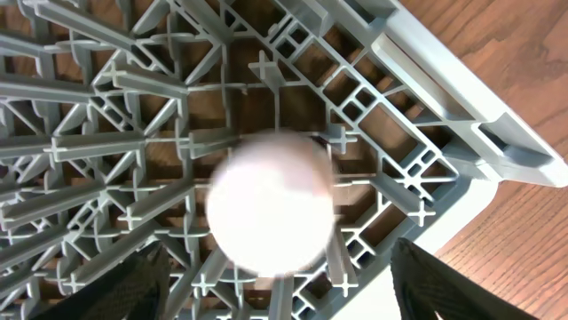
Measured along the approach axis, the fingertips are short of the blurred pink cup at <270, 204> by 0.034 m.
